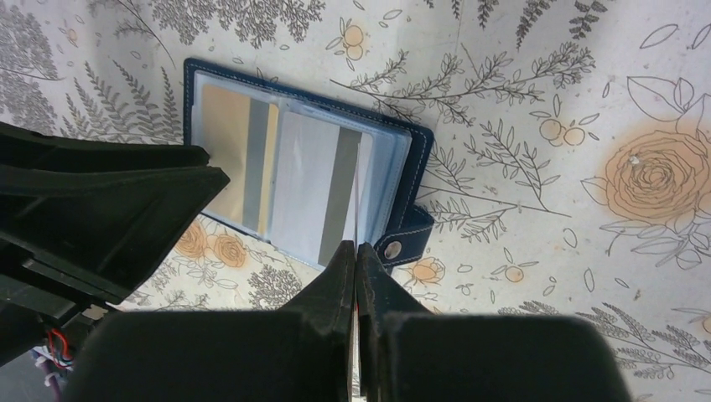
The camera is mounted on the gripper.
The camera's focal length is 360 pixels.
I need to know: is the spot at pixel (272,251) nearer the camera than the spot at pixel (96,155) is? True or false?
False
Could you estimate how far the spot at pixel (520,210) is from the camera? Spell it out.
Eighteen centimetres
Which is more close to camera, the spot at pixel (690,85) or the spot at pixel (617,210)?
The spot at pixel (690,85)
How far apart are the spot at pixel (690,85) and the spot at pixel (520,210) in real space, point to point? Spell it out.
Eight centimetres
